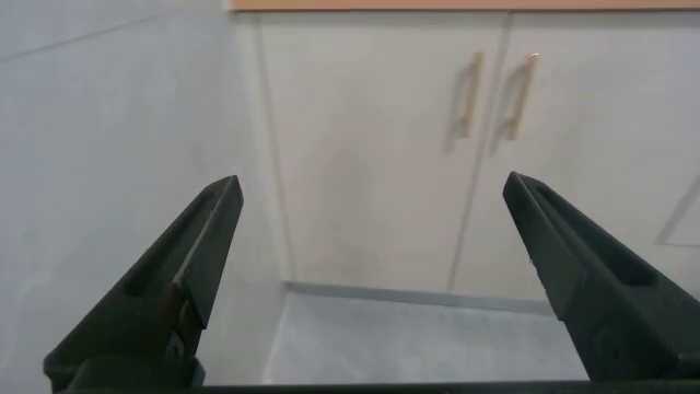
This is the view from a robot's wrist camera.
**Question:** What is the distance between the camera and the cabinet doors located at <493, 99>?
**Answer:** approx. 606 mm

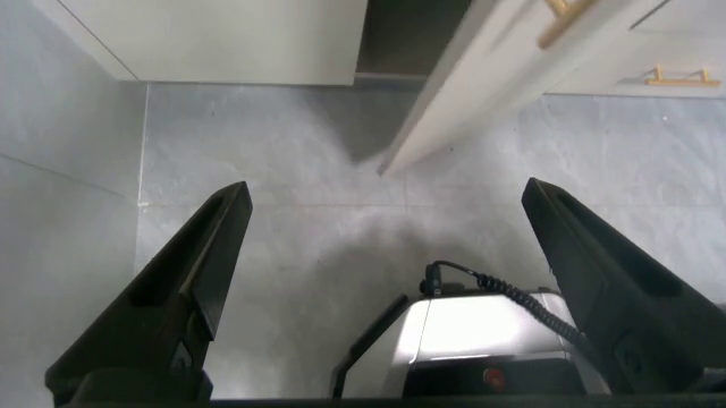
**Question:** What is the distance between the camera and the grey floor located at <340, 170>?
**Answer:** approx. 793 mm

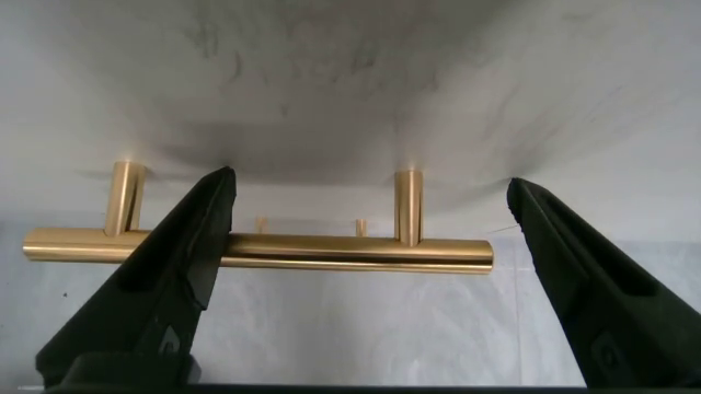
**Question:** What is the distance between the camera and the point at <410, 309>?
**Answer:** approx. 499 mm

